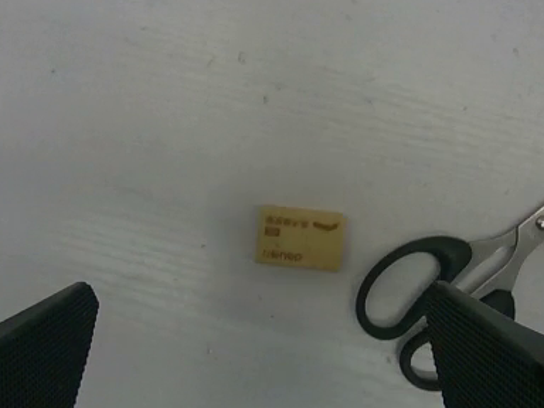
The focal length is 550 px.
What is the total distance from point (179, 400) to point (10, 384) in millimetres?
130

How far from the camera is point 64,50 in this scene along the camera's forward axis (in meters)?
0.22

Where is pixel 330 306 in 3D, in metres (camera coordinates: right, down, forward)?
(0.023, 0.041, 0.218)

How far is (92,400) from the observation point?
231 millimetres

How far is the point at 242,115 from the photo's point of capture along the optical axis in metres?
0.22

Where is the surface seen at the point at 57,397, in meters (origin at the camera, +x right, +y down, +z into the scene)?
(-0.050, 0.045, 0.127)

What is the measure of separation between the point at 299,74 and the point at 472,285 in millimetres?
105

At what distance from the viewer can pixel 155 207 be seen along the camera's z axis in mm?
224

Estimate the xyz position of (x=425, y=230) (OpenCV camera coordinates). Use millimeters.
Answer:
(59, 10, 212)

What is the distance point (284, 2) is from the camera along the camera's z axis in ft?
0.70

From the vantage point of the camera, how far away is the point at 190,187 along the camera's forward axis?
22.2 centimetres

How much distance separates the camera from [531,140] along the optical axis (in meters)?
0.21

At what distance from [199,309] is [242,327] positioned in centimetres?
1.9

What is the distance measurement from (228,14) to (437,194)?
0.347 ft

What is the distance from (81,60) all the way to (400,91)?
0.413 ft

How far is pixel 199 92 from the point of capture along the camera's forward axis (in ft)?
0.72

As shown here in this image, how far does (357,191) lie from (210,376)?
0.10 meters

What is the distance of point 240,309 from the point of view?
222 mm
